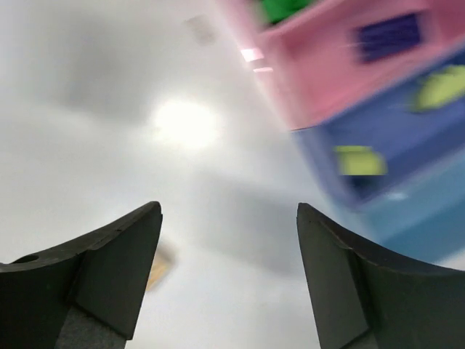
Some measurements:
Judging by the camera view, is the violet-blue bin at (320,145) within 63 mm of the gripper's fingertips, straight-line?
=> no
Assume the dark blue-purple brick at (389,36) stays where it is. Does the gripper need to move right to align with it?
=> yes
Quick one: in the image, is the violet-blue bin at (320,145) down or up from the dark blue-purple brick at (389,36)?
=> down
